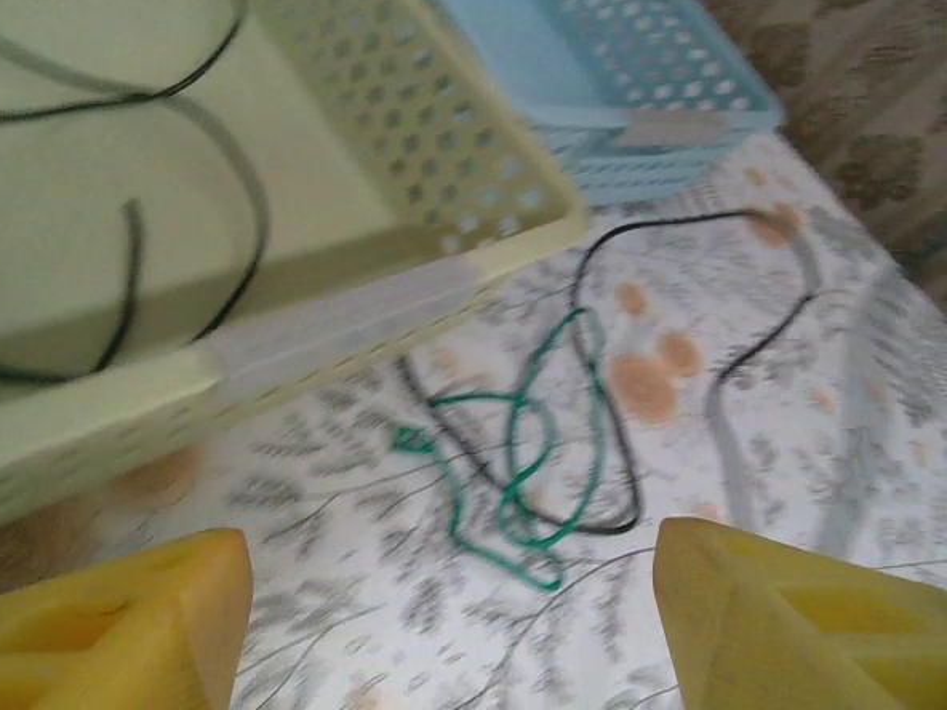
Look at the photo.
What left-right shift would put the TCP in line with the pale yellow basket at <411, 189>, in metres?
left: 0.015
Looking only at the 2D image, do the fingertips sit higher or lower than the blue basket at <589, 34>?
lower
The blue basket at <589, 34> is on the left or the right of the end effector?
right
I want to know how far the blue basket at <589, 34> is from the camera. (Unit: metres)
0.440
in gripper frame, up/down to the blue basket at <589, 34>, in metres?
up: 0.067
